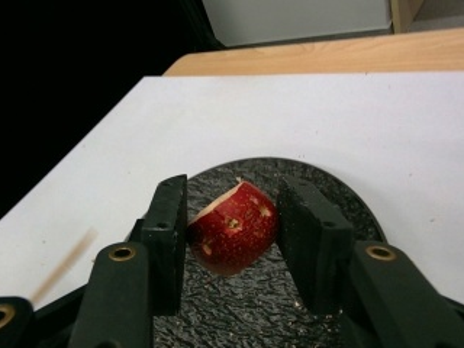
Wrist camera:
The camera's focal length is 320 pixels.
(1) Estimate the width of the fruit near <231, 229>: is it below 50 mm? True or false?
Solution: True.
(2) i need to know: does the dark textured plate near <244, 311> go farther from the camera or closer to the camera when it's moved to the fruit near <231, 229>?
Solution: Closer.
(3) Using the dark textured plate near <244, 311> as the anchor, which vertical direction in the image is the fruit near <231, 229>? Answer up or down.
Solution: Up.
